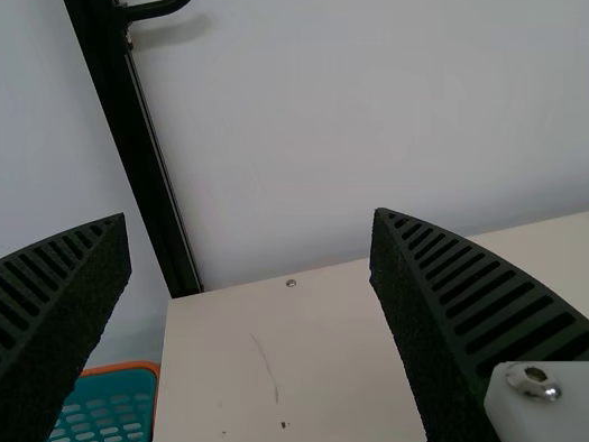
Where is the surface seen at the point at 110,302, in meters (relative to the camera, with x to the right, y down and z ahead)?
(-0.051, 0.023, 0.119)

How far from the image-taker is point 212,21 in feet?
1.549

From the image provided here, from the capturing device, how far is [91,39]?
1.396 ft

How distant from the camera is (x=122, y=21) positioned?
1.418 feet

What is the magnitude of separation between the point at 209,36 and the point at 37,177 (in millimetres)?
272

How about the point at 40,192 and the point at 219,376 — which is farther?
the point at 40,192

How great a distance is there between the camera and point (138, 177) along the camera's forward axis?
1.635 ft

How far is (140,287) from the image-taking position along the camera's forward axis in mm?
628

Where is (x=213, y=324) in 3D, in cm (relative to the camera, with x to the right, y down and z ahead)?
(-10.0, 12.8, 53.8)

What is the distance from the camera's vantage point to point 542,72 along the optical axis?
564 mm

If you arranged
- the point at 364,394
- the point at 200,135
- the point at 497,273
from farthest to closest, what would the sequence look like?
the point at 200,135 > the point at 364,394 > the point at 497,273

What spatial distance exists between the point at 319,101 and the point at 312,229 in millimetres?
181

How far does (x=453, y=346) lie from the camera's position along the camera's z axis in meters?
0.082

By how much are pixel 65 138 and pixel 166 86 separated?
0.136 meters

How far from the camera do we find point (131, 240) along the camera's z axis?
1.926 feet

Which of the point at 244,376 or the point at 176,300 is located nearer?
the point at 244,376

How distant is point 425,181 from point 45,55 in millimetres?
494

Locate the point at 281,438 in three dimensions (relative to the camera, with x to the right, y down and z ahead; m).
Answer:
(-0.013, 0.204, 0.411)

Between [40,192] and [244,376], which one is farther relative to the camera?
[40,192]

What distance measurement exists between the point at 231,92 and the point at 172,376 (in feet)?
1.088

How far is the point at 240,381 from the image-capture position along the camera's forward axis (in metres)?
0.466

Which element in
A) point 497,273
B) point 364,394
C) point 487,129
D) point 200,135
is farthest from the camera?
point 487,129

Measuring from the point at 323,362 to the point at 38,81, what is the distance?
17.34 inches
